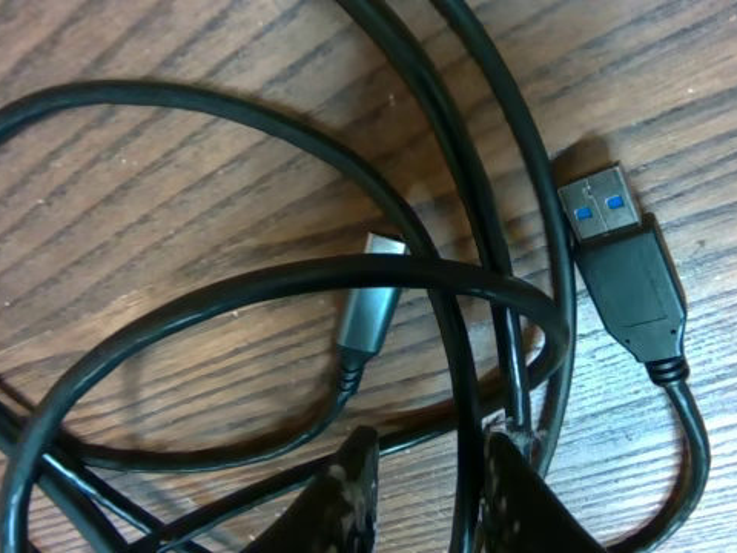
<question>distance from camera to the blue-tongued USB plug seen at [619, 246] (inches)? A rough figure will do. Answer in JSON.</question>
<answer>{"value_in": 4}</answer>
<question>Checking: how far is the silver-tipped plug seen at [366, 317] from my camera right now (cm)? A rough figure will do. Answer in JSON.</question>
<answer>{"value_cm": 11}</answer>
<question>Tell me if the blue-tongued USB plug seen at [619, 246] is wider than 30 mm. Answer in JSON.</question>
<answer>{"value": false}</answer>
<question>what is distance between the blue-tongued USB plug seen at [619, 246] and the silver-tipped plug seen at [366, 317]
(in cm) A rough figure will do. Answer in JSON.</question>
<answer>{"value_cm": 5}</answer>
